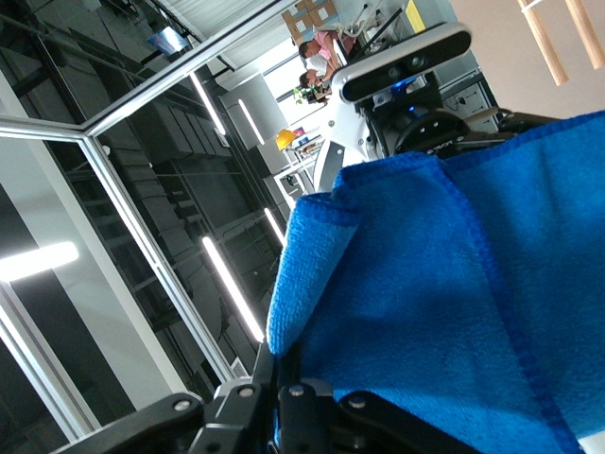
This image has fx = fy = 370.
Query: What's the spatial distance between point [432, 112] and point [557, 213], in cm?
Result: 12.1
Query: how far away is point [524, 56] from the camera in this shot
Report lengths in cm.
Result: 80.4
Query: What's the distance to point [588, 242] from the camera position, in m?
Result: 0.158
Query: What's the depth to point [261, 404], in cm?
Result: 11.3
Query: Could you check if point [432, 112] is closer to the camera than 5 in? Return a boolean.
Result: False
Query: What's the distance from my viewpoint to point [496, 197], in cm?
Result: 16.9
